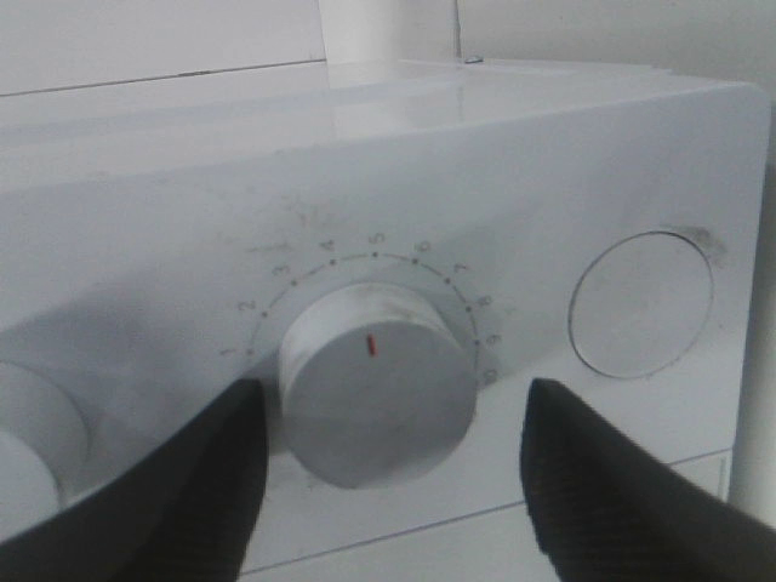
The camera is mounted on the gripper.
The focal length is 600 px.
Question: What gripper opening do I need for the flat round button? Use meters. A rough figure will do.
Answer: Roughly 0.04 meters

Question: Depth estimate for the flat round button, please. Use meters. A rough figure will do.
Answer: Roughly 0.14 meters

